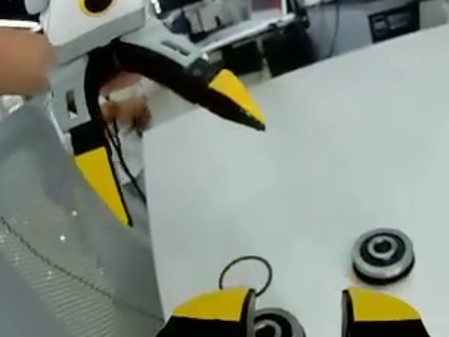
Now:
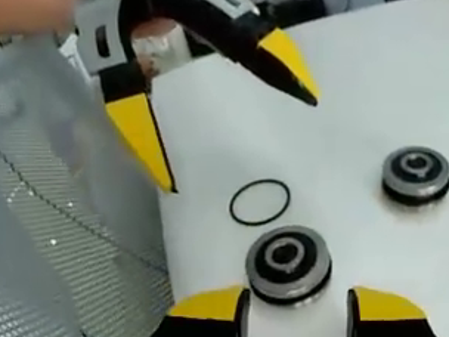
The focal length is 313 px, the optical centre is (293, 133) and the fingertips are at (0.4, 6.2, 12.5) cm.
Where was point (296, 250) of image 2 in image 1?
[274, 331]
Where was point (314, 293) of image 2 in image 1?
out of view
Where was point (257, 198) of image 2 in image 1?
[243, 274]
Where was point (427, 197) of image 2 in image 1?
[396, 276]
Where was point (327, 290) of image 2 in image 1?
out of view
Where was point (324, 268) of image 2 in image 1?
out of view
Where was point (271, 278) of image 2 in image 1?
out of view
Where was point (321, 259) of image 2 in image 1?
[295, 336]
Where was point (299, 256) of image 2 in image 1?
[277, 336]
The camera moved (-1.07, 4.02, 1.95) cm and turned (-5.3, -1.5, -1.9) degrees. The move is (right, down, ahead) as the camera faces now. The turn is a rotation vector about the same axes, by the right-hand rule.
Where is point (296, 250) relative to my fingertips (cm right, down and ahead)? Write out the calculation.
Same point in image 1: (274, 331)
Lens distortion: too large to triangulate
Estimated depth ≈ 14.4 cm
Right of the camera ≈ 0.1 cm
Down from the camera ≈ 5.6 cm
Offset = (right, down, depth) - fingertips = (0.1, 5.6, 14.4) - (0.4, 6.2, 12.5) = (-0.3, -0.6, 1.9) cm
Between the fingers? no
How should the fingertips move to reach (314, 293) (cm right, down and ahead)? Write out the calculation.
Same point in image 1: out of view, so can't triangulate
Estimated depth ≈ 13.3 cm
Right of the camera ≈ 1.0 cm
Down from the camera ≈ 7.5 cm
Offset = (right, down, depth) - fingertips = (1.0, 7.5, 13.3) - (0.4, 6.2, 12.5) = (0.6, 1.3, 0.8) cm
Between the fingers? maybe
